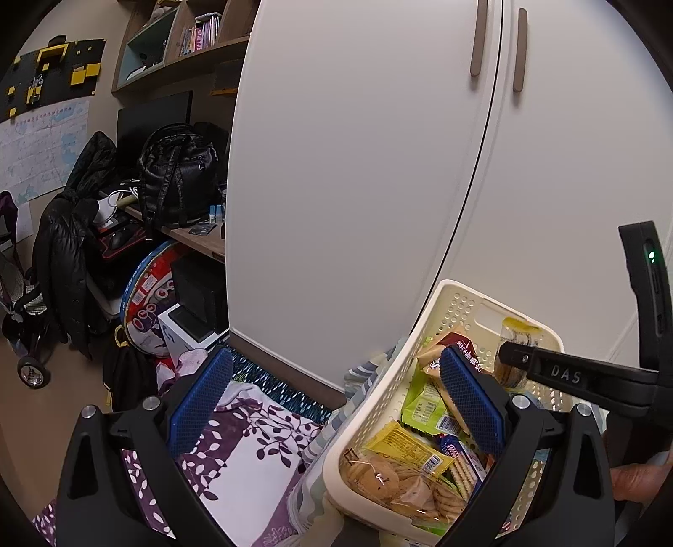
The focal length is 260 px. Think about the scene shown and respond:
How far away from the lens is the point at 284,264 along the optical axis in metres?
0.494

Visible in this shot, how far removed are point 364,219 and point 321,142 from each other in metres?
0.139

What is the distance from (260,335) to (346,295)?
0.292 m

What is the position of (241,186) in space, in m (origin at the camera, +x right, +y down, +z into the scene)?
(-0.178, -0.175, 0.462)

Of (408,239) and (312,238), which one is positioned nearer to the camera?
(408,239)

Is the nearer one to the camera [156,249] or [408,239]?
[408,239]

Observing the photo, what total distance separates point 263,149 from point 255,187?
7.6cm

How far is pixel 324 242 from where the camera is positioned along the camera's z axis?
0.437m

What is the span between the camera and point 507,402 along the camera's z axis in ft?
0.209

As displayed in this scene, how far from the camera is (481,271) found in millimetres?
340

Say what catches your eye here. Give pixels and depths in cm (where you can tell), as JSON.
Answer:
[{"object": "yellow packet", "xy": [404, 446], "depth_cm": 18.0}, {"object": "green packet", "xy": [425, 408], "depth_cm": 22.1}, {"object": "purple leaf-print cloth", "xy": [248, 455], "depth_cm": 46.5}, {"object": "clear pack", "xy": [515, 337]}, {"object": "basket", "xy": [370, 425]}]

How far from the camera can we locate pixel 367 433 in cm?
18.2

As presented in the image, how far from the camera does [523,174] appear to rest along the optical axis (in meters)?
0.257

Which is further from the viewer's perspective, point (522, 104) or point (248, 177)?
point (248, 177)

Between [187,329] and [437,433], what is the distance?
71.1cm

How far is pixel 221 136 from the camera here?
0.737 meters

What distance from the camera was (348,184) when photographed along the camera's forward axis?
375 mm

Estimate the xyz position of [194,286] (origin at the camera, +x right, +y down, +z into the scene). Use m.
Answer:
(-0.383, 0.027, 0.646)
